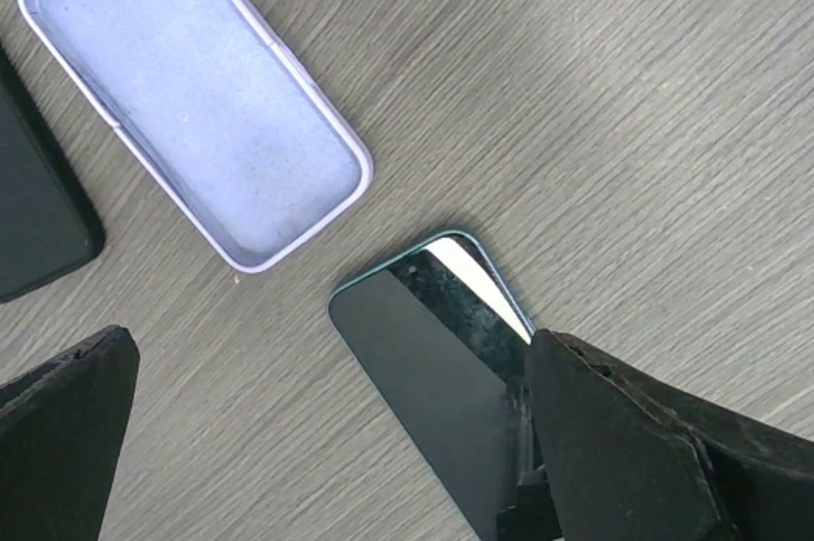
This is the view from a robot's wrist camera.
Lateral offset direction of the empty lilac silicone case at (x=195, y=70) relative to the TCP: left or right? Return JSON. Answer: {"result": "left"}
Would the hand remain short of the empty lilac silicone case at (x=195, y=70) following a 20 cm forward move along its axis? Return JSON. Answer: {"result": false}
